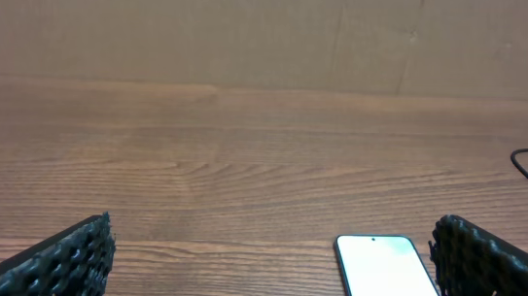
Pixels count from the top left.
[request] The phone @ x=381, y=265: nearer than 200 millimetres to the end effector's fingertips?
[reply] no
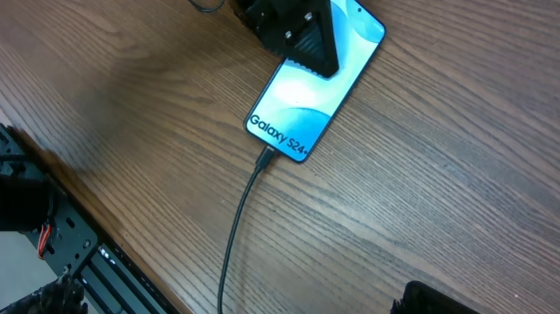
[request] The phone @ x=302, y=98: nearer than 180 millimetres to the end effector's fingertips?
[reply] no
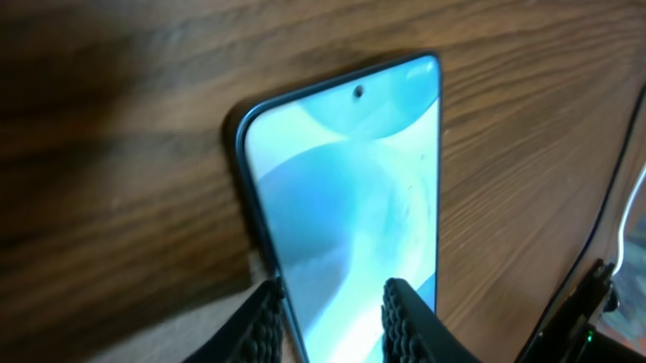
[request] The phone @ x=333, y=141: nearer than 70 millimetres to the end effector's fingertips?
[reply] yes
